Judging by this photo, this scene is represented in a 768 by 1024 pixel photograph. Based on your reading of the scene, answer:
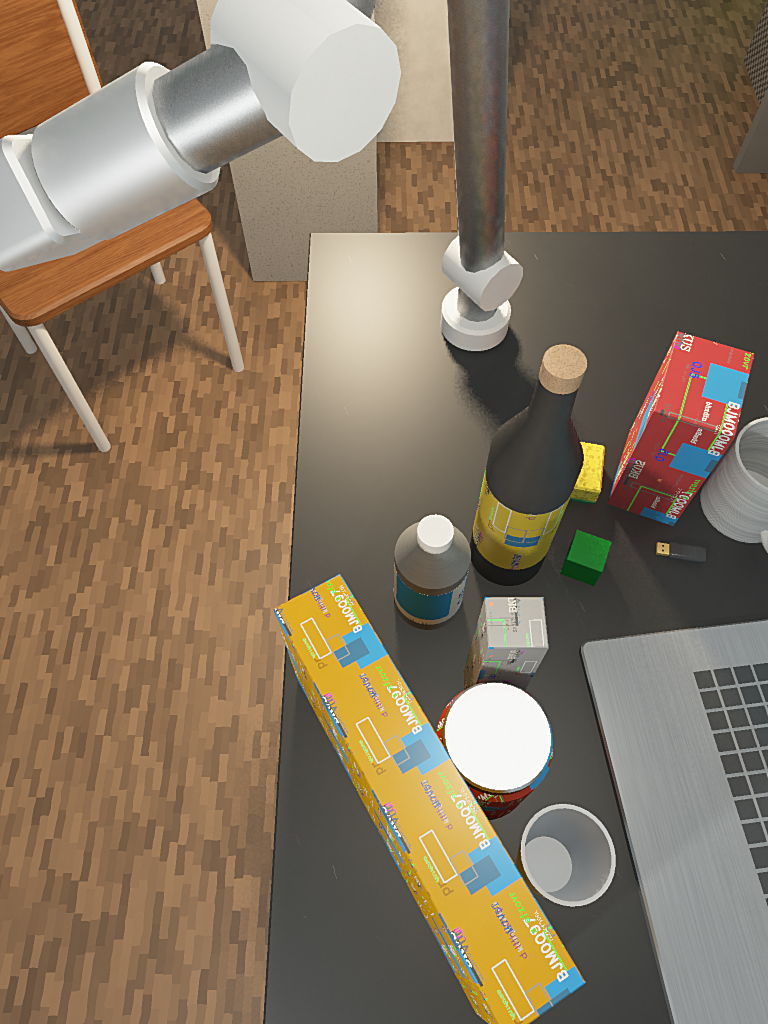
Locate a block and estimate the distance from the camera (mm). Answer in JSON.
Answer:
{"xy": [586, 558], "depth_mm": 760}

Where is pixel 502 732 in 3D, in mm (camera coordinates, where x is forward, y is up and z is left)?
(587, -164, -88)

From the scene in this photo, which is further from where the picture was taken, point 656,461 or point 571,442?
point 656,461

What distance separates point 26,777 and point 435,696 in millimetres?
1117

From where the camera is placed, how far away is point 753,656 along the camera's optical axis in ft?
2.419

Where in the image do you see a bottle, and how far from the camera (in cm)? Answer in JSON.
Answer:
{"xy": [530, 475], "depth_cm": 61.3}

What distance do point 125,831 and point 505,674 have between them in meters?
1.119

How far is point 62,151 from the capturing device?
0.383 m

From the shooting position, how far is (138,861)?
1.435 m

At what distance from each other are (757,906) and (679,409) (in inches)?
16.29

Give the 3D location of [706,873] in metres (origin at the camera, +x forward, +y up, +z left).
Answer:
(0.649, -0.298, -0.266)

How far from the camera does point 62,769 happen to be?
1513 millimetres

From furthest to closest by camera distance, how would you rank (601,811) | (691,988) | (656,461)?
1. (656,461)
2. (601,811)
3. (691,988)

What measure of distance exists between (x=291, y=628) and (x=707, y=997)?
0.431 meters

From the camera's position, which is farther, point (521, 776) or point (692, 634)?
point (692, 634)

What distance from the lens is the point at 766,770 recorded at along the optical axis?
0.688 meters

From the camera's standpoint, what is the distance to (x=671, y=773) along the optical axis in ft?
2.254

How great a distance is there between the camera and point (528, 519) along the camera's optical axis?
0.661m

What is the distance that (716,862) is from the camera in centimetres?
65.3
